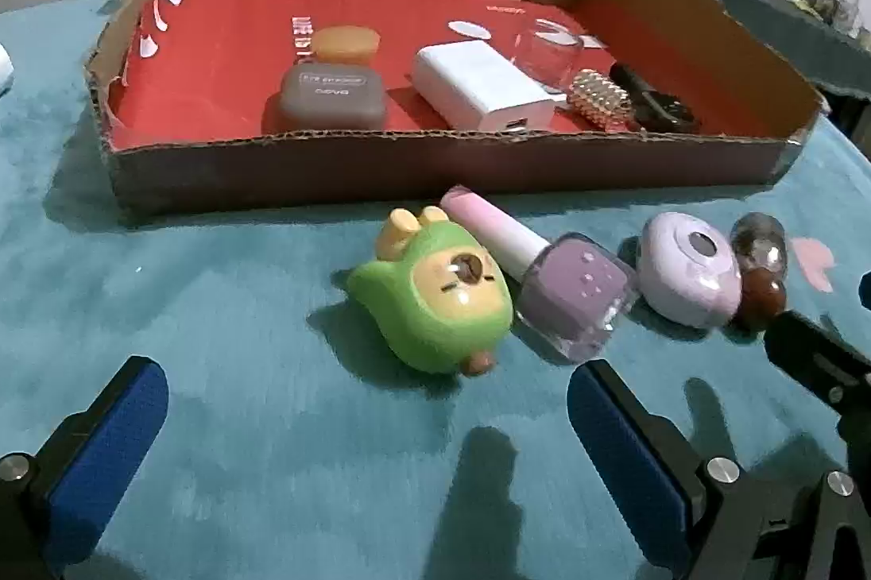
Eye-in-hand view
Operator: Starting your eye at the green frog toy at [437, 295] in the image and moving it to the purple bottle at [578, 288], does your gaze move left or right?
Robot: right
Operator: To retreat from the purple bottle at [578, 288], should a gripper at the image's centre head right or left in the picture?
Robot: left
